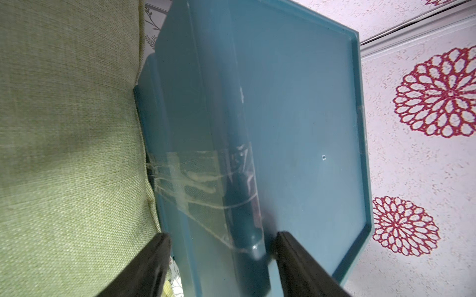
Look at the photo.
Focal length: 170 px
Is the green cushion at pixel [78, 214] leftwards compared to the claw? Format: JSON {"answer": true}
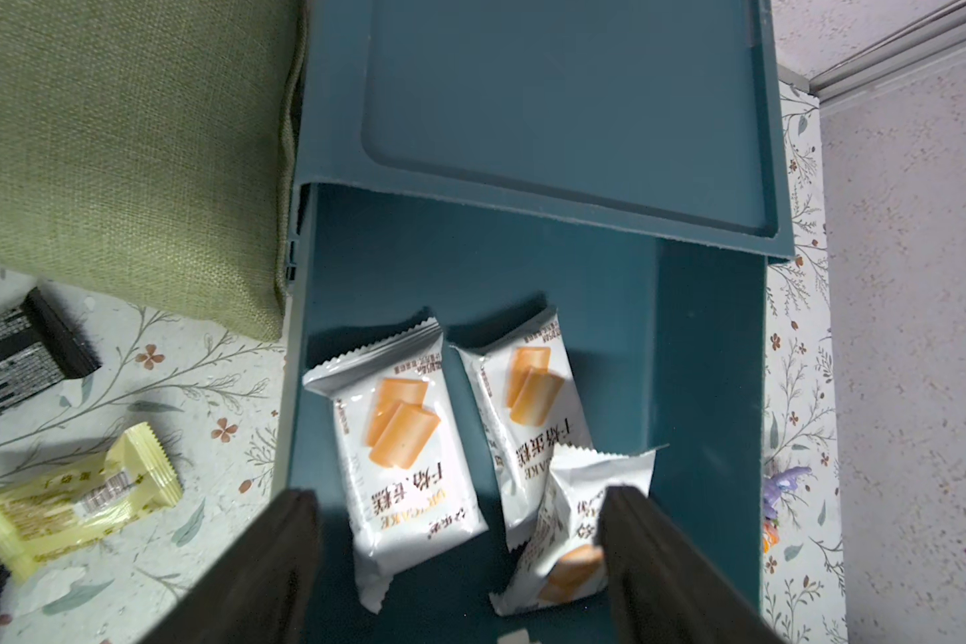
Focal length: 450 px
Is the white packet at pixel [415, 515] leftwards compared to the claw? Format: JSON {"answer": true}
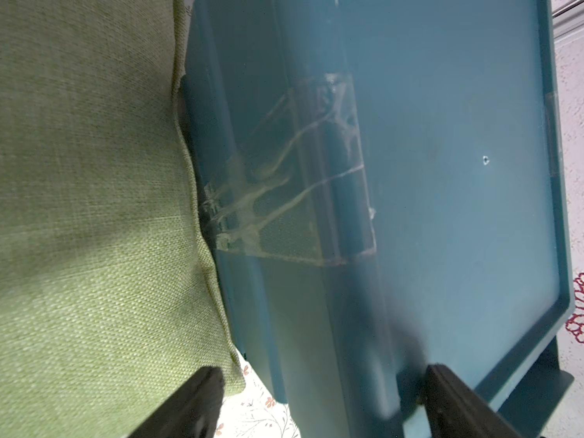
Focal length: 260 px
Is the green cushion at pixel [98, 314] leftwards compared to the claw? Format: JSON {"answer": true}
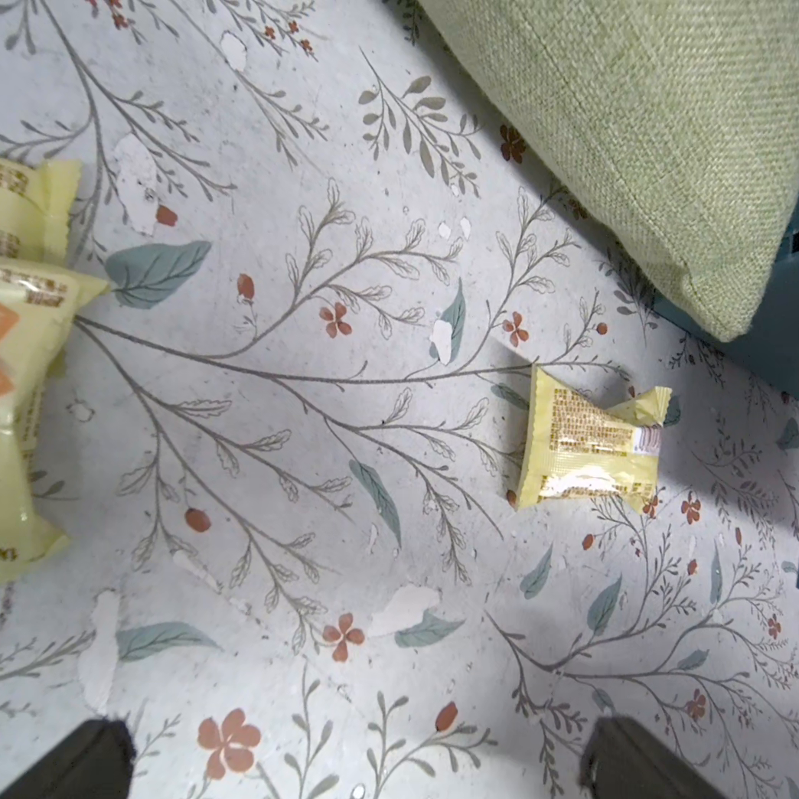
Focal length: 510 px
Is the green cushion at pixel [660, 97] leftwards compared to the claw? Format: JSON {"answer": false}
